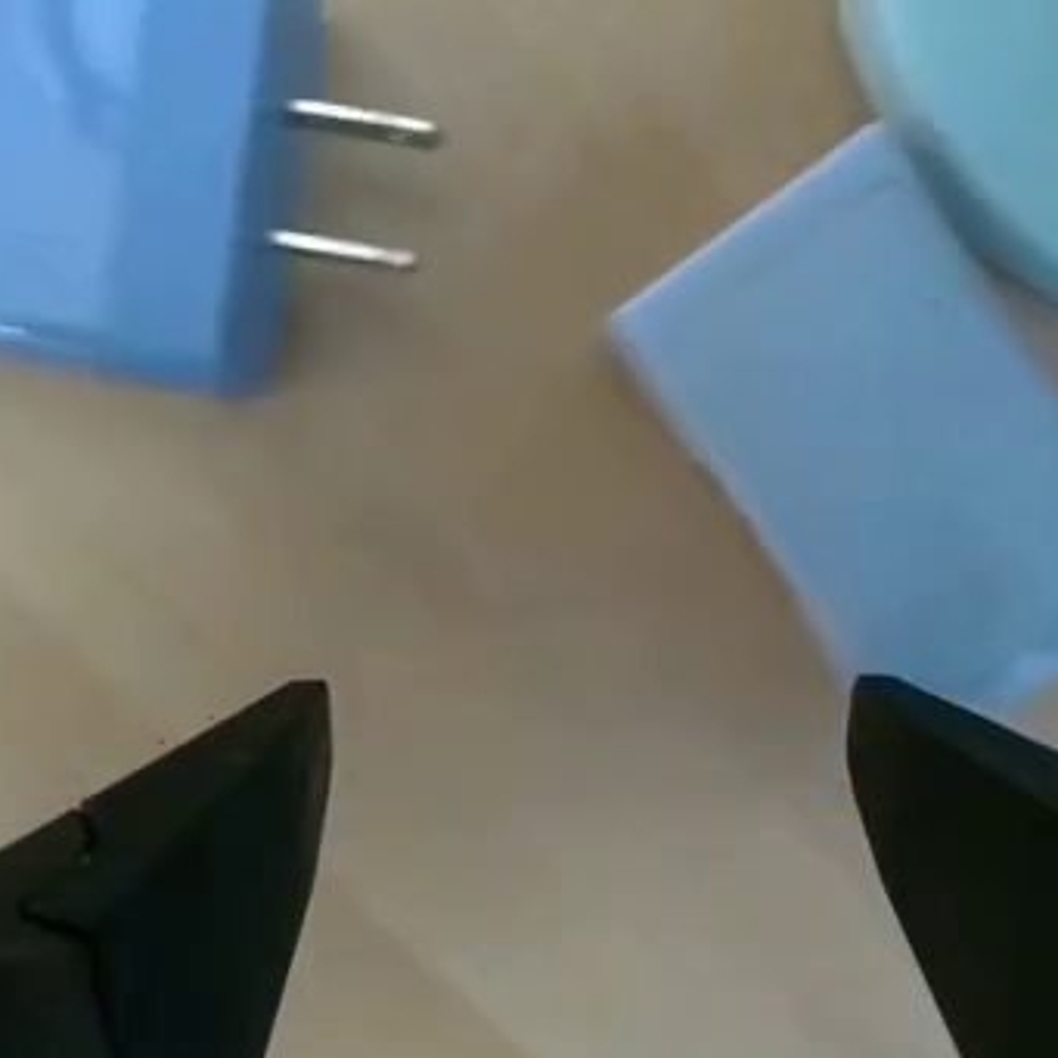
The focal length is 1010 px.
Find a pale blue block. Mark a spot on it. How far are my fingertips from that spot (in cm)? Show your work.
Where the fingertips would meet: at (603, 724), depth ~ 10.9 cm
Pale blue block: at (826, 355), depth ~ 10.8 cm
Forward = object depth - fingertip depth = 10.8 - 10.9 = -0.1 cm
Right of the fingertips ~ 2.4 cm
Down from the fingertips ~ -4.0 cm
Distance = sqrt(forward**2 + right**2 + down**2) = sqrt((-0.1)**2 + 2.4**2 + (-4.0)**2) = 4.7 cm
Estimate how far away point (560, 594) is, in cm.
12.4
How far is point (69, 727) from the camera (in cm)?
12.2
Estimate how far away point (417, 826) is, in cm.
12.6
